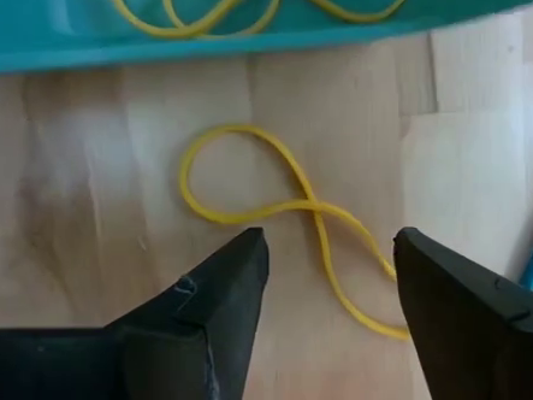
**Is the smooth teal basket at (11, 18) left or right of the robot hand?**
left

